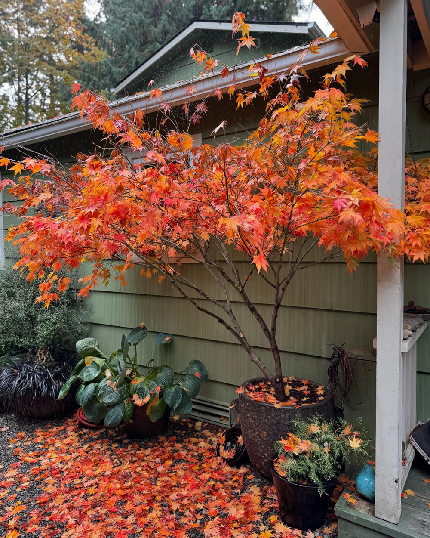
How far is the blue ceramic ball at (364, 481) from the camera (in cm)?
212.5
